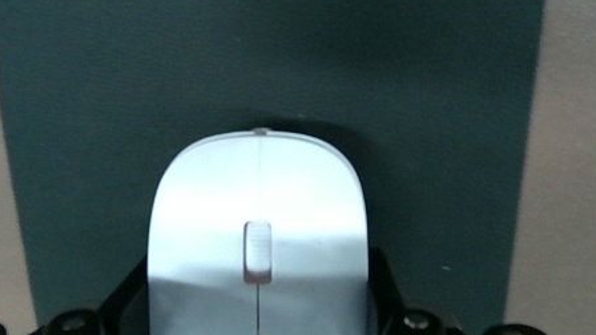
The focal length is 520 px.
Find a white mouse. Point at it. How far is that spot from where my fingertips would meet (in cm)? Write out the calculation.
Where the fingertips would meet: at (264, 291), depth ≈ 16.4 cm
White mouse: at (258, 233), depth ≈ 12.6 cm
Ahead = object depth - fingertip depth = 12.6 - 16.4 = -3.8 cm
Right of the fingertips ≈ 0.1 cm
Down from the fingertips ≈ -2.9 cm
Straight-line distance = sqrt(ahead^2 + right^2 + down^2) = sqrt((-3.8)^2 + 0.1^2 + (-2.9)^2) = 4.8 cm
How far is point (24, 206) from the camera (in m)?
0.171
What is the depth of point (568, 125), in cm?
14.7
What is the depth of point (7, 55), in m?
0.157
